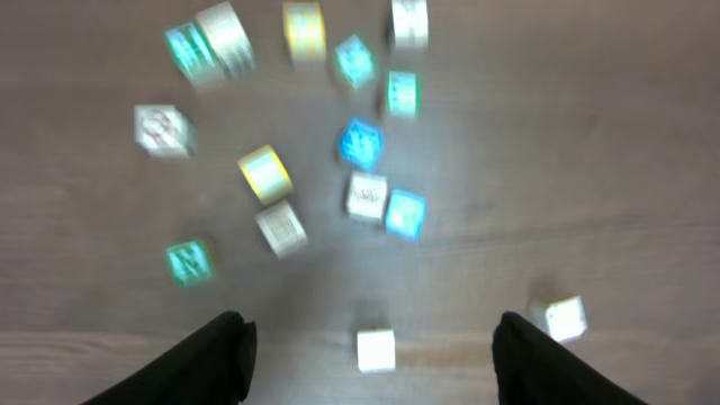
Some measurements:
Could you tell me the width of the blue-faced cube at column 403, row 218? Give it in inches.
1.3 in
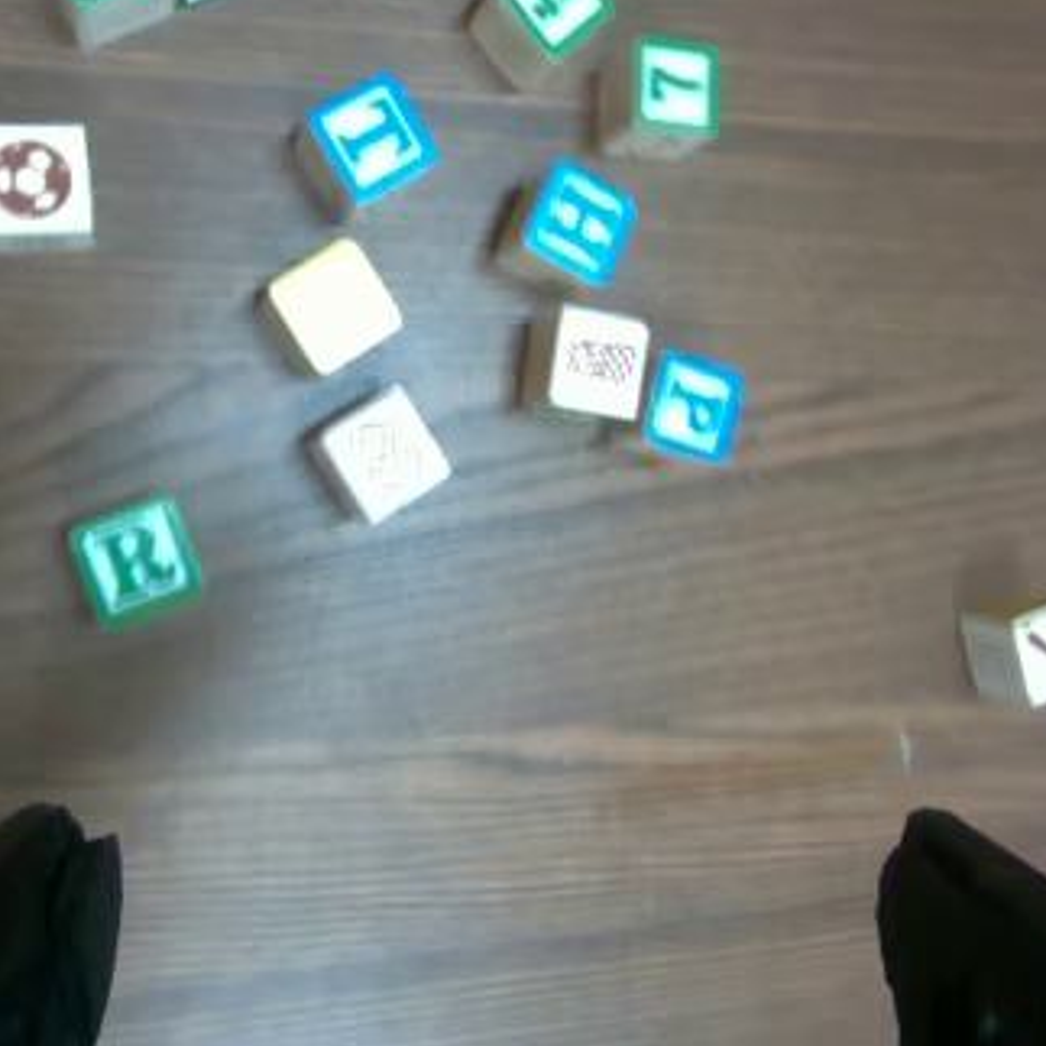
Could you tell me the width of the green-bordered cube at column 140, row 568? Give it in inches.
1.2 in
